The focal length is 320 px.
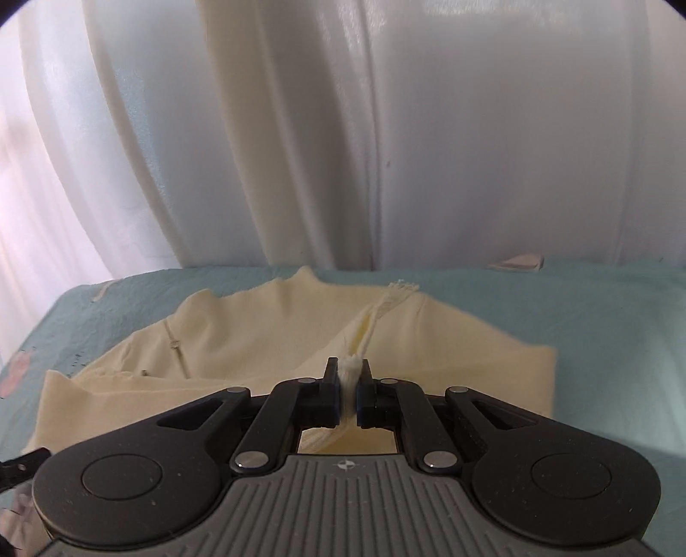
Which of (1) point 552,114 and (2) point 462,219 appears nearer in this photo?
(1) point 552,114

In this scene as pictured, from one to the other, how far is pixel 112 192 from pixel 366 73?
0.408 meters

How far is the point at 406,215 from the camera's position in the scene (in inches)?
14.79

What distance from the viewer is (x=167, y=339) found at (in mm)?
280

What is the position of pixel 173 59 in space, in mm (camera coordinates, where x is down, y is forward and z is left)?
(-260, 254, 195)

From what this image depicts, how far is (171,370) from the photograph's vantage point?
24.8 centimetres

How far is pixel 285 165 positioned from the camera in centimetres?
31.4

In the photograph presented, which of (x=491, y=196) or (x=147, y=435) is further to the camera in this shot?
(x=491, y=196)

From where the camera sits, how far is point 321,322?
263mm

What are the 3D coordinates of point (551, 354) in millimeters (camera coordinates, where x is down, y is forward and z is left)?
(44, 175, -134)

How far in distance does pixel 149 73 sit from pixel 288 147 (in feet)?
0.699

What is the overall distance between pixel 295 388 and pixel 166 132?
0.375 metres

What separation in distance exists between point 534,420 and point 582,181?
1.233ft

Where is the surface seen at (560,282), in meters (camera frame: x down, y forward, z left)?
(-0.005, 0.244, -0.195)

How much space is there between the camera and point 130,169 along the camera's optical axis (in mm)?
358

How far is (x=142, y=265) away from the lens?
47.1 centimetres

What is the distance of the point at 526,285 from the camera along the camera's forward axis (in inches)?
9.96

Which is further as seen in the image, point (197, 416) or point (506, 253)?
point (506, 253)

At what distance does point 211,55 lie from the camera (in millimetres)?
237

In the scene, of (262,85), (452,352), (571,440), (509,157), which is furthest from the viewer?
(509,157)

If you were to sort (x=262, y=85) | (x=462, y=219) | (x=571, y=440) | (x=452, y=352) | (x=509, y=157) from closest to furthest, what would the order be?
(x=571, y=440) → (x=452, y=352) → (x=262, y=85) → (x=509, y=157) → (x=462, y=219)

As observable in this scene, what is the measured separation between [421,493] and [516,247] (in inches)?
15.88

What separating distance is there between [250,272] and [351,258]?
12.6cm
